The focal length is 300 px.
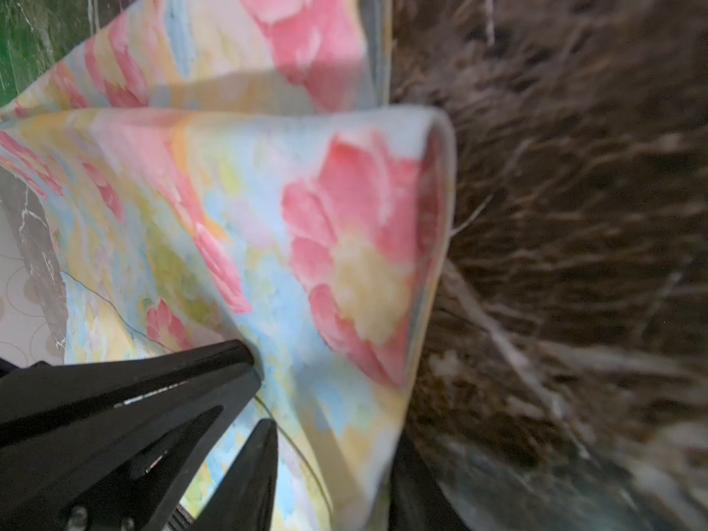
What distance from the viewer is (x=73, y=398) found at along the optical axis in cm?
8.8

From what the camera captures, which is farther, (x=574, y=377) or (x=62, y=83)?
(x=62, y=83)

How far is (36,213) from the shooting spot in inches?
12.17

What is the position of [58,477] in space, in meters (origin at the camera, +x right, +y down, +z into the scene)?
(-0.081, 0.054, 0.074)

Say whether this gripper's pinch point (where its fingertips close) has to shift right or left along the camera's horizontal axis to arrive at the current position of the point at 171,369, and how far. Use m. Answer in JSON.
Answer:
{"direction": "left", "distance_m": 0.058}

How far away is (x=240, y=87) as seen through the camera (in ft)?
0.252

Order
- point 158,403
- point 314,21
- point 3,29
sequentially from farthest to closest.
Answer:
point 3,29
point 158,403
point 314,21

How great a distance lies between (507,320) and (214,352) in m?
0.099

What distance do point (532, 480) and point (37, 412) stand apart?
0.140 meters

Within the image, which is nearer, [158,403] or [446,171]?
[446,171]

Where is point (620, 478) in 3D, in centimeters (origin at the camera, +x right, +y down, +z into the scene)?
(5.4, 4.1, 6.7)

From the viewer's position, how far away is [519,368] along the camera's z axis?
0.071 metres

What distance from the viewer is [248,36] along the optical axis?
6.9 centimetres

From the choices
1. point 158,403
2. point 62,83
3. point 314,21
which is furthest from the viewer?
point 62,83

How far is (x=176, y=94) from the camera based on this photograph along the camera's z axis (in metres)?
0.092

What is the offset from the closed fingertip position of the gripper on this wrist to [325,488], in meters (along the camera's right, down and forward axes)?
(-0.002, 0.021, 0.007)

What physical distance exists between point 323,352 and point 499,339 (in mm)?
45

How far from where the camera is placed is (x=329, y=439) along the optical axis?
93 millimetres

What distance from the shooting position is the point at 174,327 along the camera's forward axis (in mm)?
146

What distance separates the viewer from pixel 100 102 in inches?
4.90

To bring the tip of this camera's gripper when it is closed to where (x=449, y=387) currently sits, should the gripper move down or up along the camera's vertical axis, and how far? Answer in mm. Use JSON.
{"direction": "up", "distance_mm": 20}

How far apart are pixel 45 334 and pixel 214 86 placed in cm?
76.7

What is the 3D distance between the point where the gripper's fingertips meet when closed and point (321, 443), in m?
0.005

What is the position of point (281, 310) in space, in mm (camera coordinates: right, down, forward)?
(-23, 13, 92)

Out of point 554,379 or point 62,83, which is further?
point 62,83

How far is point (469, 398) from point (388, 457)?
0.084ft

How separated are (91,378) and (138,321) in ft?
0.290
